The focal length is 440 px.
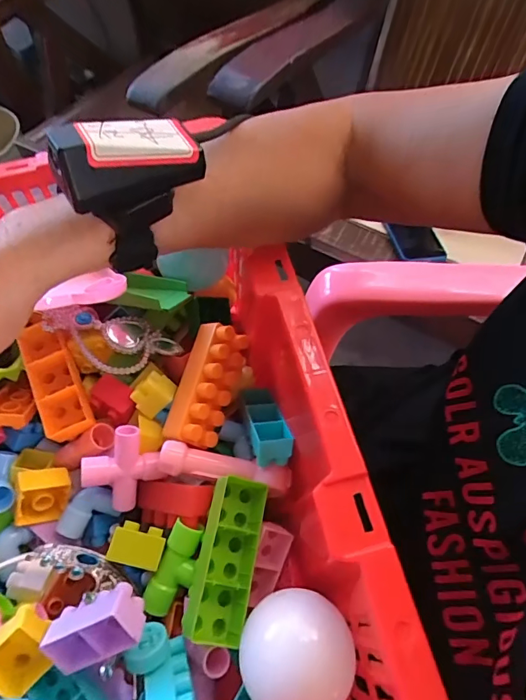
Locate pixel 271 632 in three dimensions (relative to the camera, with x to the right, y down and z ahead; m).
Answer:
(0.004, 0.145, 0.226)

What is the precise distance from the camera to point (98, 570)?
0.266 metres

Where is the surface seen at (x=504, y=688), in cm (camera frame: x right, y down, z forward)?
(11.3, 15.9, 20.7)

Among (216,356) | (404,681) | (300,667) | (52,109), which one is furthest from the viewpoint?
(52,109)

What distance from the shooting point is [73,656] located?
0.227m

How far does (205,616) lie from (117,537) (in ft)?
0.235

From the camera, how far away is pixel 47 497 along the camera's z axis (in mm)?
307

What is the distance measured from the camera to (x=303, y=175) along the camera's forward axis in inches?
10.46

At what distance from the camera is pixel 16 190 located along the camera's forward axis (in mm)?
344

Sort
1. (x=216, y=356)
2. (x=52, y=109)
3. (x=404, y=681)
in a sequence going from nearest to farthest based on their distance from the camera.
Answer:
(x=404, y=681)
(x=216, y=356)
(x=52, y=109)

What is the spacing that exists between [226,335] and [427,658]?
0.214 m

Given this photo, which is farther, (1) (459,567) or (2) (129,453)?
(2) (129,453)

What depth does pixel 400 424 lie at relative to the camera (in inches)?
15.77

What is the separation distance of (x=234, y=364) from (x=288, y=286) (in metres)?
0.076

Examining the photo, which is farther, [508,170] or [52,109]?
[52,109]

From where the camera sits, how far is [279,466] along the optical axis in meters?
0.300

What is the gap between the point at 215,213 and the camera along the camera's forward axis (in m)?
0.262

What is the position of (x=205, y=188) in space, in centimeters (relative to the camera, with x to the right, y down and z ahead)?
(-3.3, -9.2, 25.1)

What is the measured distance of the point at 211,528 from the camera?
0.915 feet

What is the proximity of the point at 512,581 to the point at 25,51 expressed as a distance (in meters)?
1.732

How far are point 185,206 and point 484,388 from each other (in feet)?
0.655

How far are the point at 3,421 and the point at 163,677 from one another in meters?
0.199

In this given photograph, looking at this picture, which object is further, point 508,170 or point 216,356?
point 216,356
